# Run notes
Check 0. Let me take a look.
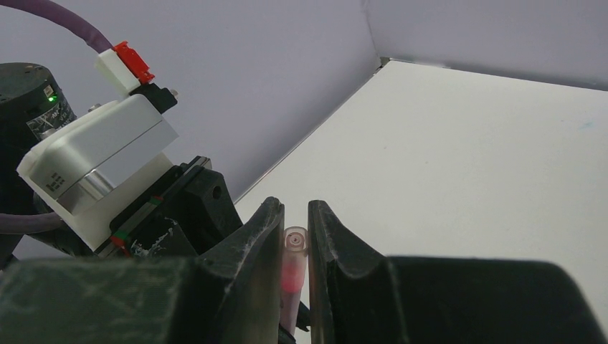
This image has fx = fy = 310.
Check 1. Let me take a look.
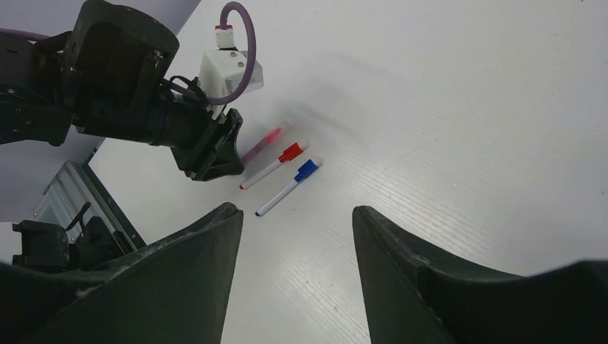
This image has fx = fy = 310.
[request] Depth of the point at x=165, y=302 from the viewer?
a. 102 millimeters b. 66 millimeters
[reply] b.
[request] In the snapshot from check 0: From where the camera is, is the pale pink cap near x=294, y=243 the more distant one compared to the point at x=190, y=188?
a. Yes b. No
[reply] b.
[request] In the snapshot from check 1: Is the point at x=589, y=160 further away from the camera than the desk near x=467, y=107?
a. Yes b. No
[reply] b.
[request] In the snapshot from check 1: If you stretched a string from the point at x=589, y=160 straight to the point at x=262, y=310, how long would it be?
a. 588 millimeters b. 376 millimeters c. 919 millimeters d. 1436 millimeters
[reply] b.
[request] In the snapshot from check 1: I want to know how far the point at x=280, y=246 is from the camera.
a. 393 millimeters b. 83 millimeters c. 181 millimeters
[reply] a.
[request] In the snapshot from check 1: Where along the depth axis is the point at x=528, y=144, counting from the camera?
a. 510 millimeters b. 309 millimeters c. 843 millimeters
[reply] b.
